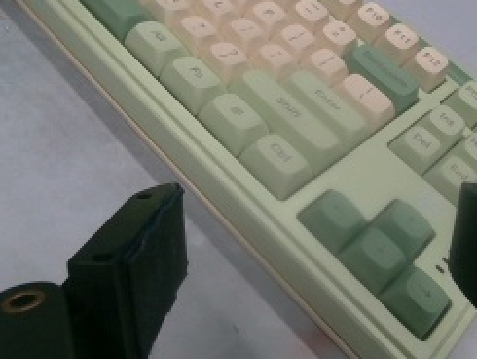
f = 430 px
Jaw opening for the Ctrl key at [273, 160] (inches)?
Answer: 0.9 inches.
What's the depth of the Ctrl key at [273, 160] in this frame?
(1) 2.5 inches
(2) 3.8 inches
(3) 1.6 inches
(4) 5.9 inches
Answer: 4
Estimate the distance between the camera and the keyboard.
(1) 6.5 inches
(2) 4.1 inches
Answer: 1
